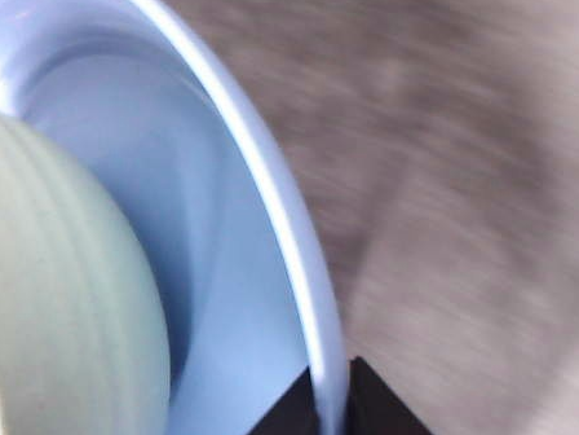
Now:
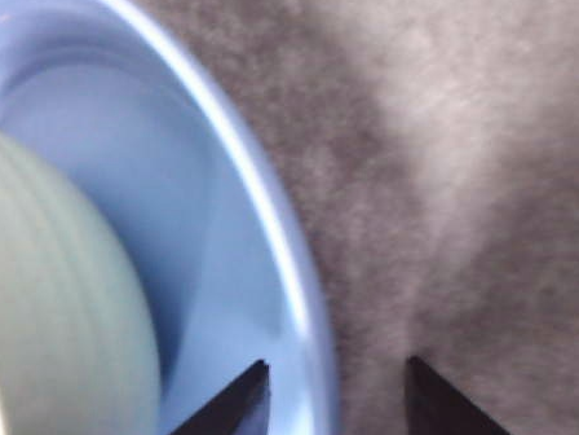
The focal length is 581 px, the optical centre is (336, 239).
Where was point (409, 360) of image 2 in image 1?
on the gripper
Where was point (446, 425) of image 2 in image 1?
on the gripper
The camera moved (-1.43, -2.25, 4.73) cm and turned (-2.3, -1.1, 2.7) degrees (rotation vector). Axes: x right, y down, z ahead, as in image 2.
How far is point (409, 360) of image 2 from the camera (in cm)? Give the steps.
In image 1: it moves with the camera, so can't triangulate
Depth by eye: about 11.9 cm
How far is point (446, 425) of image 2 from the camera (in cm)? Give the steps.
In image 1: it moves with the camera, so can't triangulate
Depth by eye: about 9.2 cm
